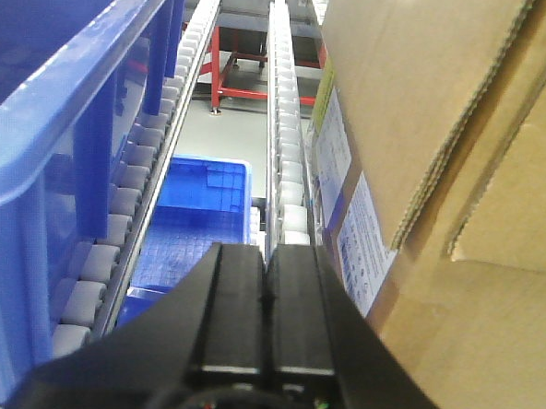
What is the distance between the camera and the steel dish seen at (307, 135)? no steel dish in view
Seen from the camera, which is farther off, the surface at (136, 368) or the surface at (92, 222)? the surface at (92, 222)
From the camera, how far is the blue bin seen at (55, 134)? 0.145 metres
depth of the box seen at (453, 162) 0.156 metres
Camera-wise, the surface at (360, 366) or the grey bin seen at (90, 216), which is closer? not in frame
